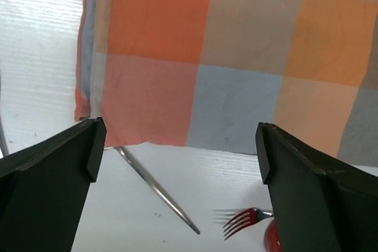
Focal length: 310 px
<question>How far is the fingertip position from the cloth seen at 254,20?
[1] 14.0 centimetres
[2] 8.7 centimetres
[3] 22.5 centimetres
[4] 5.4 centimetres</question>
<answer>[3]</answer>
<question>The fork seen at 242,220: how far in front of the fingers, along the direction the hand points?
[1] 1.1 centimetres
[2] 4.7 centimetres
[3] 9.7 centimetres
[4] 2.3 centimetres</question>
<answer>[2]</answer>
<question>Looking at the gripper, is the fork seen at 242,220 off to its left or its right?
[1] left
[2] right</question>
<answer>[2]</answer>
